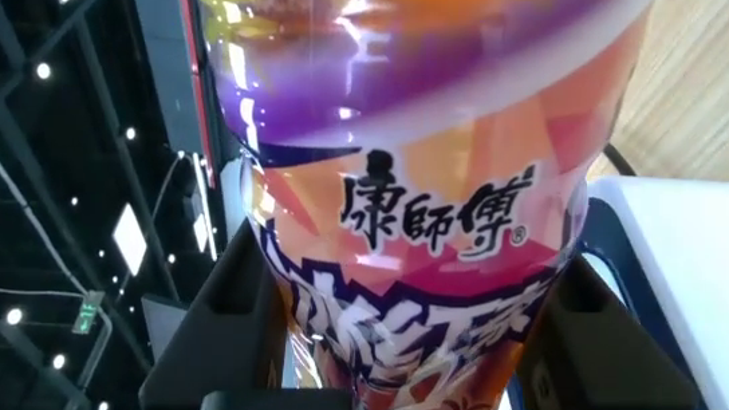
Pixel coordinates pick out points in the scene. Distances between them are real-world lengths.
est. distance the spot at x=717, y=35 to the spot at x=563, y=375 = 18 cm
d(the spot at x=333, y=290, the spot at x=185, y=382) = 3 cm
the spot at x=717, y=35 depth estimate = 18 cm
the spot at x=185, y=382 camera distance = 7 cm
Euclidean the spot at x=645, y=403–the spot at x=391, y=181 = 5 cm
